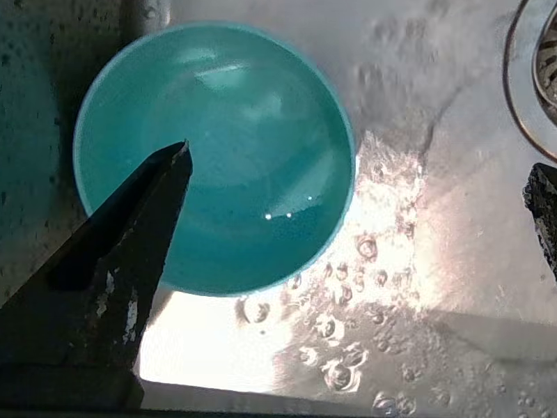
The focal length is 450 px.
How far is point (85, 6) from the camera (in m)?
0.18
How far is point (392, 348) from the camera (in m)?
0.26
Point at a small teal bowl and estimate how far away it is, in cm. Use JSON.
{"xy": [207, 83], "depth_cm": 21.9}
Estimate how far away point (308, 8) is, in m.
0.22
